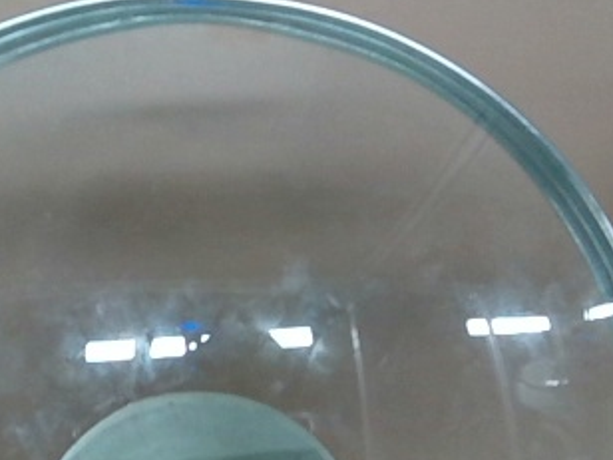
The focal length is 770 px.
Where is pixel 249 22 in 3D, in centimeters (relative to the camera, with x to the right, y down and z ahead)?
(-1.4, -4.9, 18.7)

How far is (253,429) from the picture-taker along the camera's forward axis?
160 mm

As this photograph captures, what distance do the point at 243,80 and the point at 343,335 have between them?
0.12m

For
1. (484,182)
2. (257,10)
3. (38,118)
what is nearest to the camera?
(257,10)

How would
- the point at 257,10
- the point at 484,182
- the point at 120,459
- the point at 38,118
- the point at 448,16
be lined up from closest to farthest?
the point at 120,459, the point at 257,10, the point at 38,118, the point at 484,182, the point at 448,16

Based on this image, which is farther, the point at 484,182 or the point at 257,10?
the point at 484,182

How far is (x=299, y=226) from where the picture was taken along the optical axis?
34.9 cm

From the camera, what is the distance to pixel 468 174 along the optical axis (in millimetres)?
347

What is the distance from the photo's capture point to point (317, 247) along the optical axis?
1.144 feet

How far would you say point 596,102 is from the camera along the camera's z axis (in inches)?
15.45

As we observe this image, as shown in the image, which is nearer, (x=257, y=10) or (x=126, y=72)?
(x=257, y=10)

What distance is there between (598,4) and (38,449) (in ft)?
1.04

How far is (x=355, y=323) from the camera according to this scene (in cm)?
34.1

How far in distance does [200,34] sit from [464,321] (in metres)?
0.17

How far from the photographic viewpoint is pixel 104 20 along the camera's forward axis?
181mm

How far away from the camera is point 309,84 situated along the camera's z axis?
350 millimetres

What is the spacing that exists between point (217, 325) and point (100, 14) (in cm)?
16.8

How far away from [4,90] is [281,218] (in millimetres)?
128

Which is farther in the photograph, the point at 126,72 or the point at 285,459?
the point at 126,72

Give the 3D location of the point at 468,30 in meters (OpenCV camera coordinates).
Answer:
(0.075, -0.093, 0.376)

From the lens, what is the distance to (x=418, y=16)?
1.216 feet

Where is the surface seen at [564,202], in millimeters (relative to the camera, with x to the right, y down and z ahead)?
(63, -6, 194)

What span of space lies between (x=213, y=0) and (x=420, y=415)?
8.71 inches
